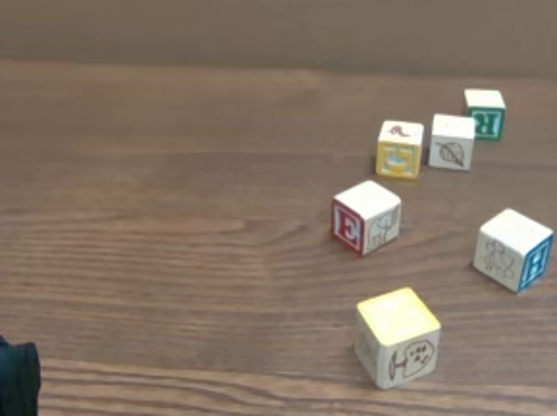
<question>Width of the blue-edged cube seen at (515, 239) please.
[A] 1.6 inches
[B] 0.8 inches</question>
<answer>A</answer>
